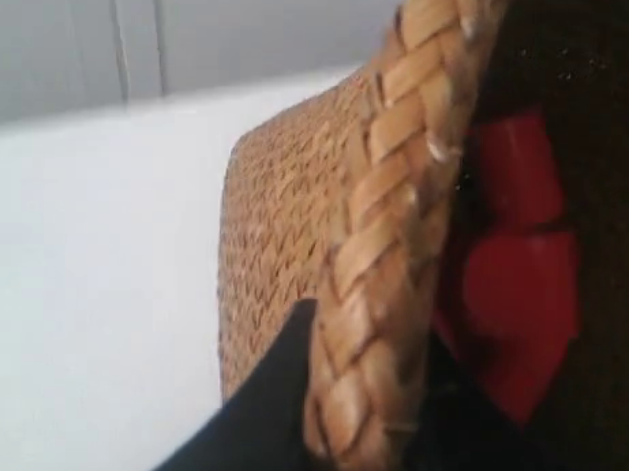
farther of pixel (158, 280) and pixel (145, 64): pixel (145, 64)
depth of pixel (141, 109): 28 inches
depth of pixel (21, 463): 17 inches
pixel (195, 19)/pixel (11, 352) farther from lens: pixel (195, 19)
distance from camera to pixel (205, 157): 26 inches
distance pixel (158, 280) to pixel (141, 109): 10 inches
point-to-point distance pixel (21, 463)–pixel (145, 64): 24 inches
